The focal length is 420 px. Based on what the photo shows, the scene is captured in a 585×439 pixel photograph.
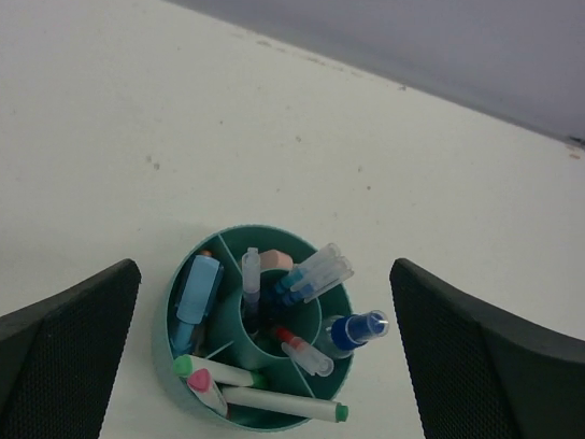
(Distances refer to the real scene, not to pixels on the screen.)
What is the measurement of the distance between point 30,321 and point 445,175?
0.60 meters

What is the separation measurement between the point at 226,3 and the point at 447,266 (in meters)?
0.46

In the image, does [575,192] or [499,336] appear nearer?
[499,336]

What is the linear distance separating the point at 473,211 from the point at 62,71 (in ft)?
1.79

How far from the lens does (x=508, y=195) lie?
65.7cm

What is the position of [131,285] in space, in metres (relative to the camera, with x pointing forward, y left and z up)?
(0.145, 0.056, -0.023)

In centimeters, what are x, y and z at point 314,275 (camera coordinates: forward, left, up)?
(28.1, -1.5, -3.8)

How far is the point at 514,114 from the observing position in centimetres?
77.5

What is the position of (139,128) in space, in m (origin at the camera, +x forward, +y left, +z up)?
(0.430, 0.159, 0.094)

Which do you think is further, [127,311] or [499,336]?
[127,311]

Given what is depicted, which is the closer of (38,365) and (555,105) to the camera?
(38,365)

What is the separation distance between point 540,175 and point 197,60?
1.942 ft

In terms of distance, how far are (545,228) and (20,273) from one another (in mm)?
702

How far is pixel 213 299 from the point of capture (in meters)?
0.31

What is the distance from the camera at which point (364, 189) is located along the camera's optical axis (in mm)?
530

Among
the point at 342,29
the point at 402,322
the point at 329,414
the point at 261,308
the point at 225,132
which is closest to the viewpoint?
the point at 402,322

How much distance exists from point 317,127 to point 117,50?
9.89 inches

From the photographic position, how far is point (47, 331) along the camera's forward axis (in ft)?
0.30

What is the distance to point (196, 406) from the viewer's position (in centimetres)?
28.4

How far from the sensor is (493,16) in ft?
1.96

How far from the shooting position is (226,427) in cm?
34.9

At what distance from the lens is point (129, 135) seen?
422 millimetres

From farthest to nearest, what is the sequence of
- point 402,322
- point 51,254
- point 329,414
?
point 51,254 → point 329,414 → point 402,322
